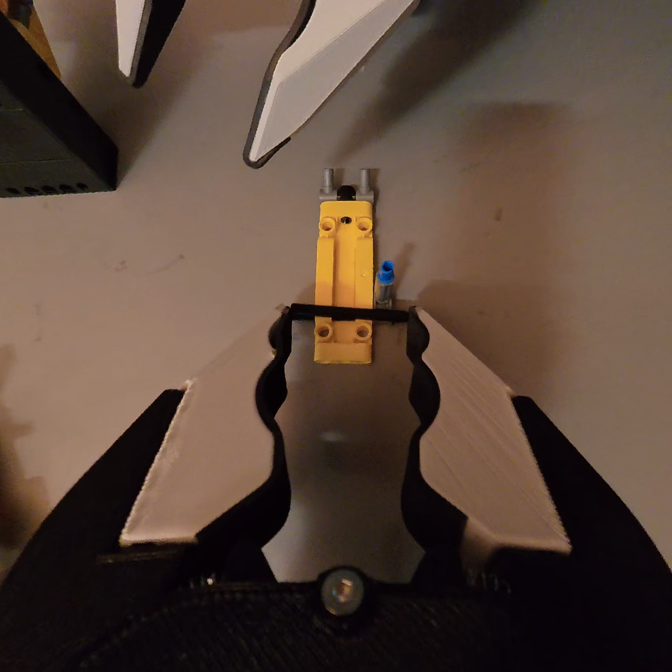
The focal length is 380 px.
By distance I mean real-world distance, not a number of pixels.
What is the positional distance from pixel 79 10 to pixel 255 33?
9.9cm

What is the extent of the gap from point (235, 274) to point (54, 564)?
0.130m

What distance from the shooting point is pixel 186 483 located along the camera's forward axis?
0.234ft

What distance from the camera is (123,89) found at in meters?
0.204

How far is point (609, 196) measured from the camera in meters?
0.171

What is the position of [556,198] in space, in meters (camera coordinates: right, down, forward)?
(0.102, -0.062, 0.173)

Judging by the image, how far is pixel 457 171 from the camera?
180 millimetres

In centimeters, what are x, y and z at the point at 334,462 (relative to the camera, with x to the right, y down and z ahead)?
(0.0, 5.1, 14.7)

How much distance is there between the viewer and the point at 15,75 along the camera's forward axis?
0.449 feet

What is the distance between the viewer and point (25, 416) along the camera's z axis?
0.524 ft

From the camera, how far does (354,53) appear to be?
0.107 metres

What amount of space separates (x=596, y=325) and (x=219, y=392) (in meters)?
0.153

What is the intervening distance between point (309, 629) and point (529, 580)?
0.111ft

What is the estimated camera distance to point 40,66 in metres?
0.148

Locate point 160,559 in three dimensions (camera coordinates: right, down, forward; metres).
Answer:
(-0.028, 0.036, 0.059)

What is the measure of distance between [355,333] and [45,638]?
0.399 ft

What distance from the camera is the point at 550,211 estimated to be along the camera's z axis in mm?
171

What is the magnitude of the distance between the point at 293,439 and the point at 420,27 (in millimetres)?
219
